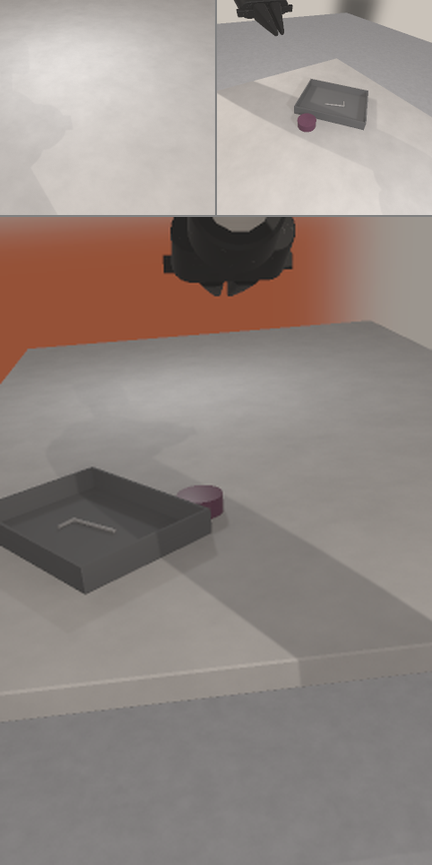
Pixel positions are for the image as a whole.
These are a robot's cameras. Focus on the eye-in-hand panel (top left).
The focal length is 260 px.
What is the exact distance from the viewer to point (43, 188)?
40.5 centimetres

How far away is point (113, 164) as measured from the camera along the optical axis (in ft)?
1.475

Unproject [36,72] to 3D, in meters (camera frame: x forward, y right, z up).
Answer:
(0.689, -0.189, 0.092)

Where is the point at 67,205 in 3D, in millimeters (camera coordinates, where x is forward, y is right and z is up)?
(382, -61, -151)

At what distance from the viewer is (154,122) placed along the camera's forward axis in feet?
1.774

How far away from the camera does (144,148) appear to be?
48.2 centimetres

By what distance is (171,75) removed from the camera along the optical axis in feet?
2.246

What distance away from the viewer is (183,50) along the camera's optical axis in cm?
78.8

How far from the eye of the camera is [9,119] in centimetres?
53.7

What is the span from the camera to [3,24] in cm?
94.0

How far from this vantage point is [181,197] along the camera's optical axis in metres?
0.402
